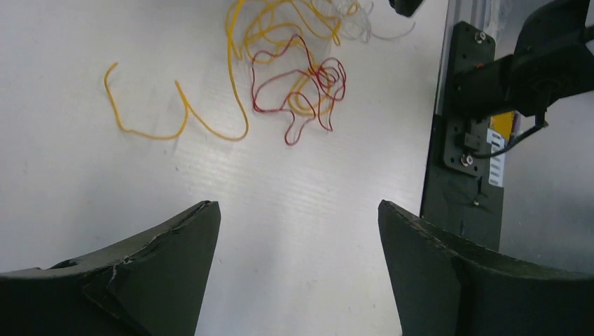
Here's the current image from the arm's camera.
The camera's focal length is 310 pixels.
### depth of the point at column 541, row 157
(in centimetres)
44.1 cm or so.

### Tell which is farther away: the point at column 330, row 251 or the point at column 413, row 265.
The point at column 330, row 251 is the farther one.

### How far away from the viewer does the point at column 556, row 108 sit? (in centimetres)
The camera is 46.6 cm from the point at column 556, row 108.

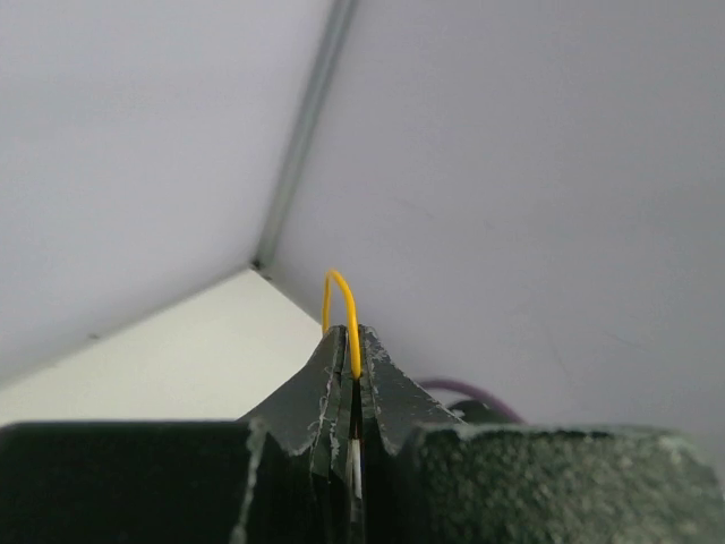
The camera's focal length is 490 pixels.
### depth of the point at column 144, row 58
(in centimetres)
55.1 cm or so.

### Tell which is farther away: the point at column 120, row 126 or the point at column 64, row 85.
The point at column 120, row 126 is the farther one.

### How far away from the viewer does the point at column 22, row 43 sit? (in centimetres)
The camera is 44.2 cm from the point at column 22, row 43.

